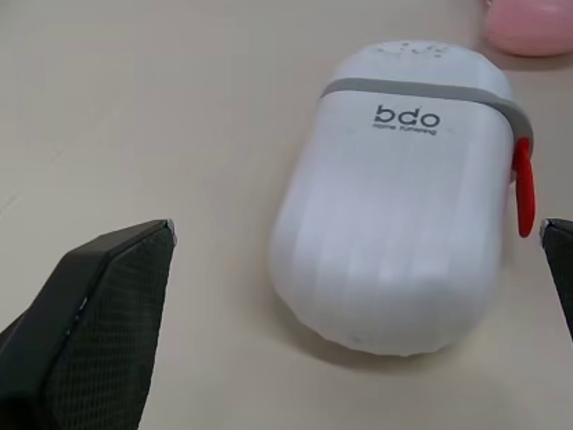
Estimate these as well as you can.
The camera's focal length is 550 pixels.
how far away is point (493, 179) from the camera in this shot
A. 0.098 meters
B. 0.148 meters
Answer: B
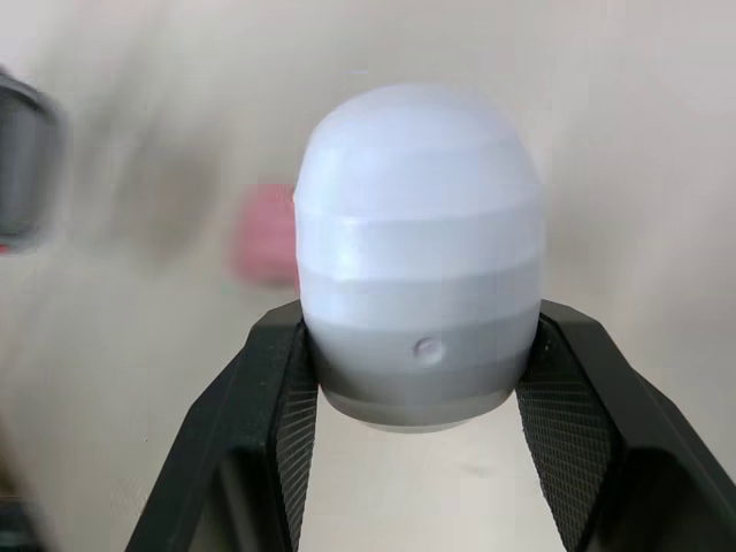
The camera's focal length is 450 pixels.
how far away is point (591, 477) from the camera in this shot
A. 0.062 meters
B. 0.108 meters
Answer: A
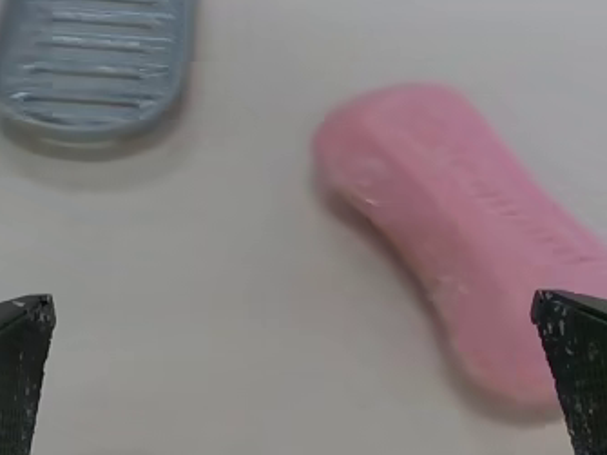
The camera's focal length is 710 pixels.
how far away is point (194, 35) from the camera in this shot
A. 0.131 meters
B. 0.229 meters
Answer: B
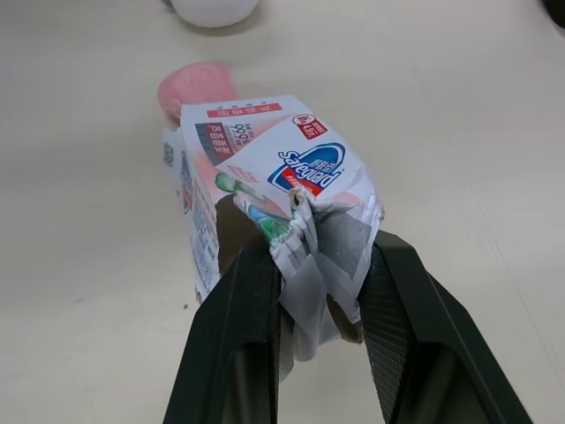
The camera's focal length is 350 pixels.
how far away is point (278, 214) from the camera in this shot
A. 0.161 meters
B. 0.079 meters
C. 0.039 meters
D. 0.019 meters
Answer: B
